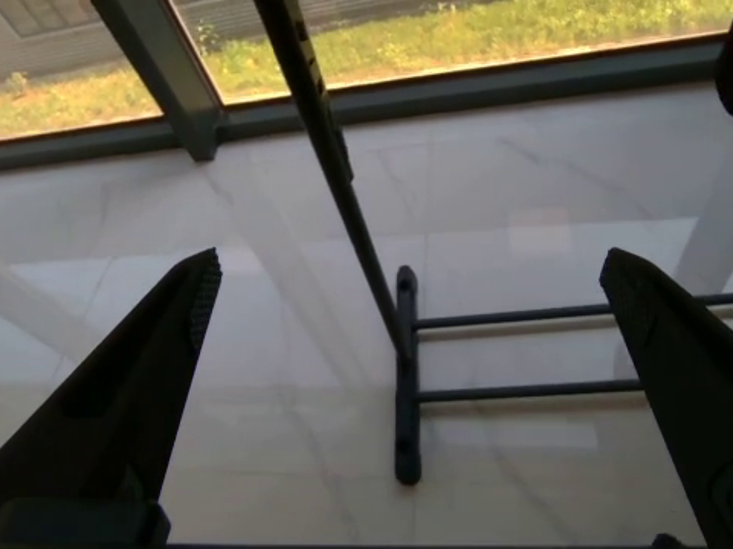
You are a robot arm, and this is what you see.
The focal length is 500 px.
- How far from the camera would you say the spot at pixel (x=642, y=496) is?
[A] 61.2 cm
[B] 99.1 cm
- [A] 61.2 cm
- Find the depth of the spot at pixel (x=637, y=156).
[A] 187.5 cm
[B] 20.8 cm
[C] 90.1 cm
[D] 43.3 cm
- [C] 90.1 cm
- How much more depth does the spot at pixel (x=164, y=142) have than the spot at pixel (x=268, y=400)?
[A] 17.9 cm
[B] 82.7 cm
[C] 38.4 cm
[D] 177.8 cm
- [C] 38.4 cm
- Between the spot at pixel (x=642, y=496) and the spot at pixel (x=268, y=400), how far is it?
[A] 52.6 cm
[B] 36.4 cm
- [A] 52.6 cm
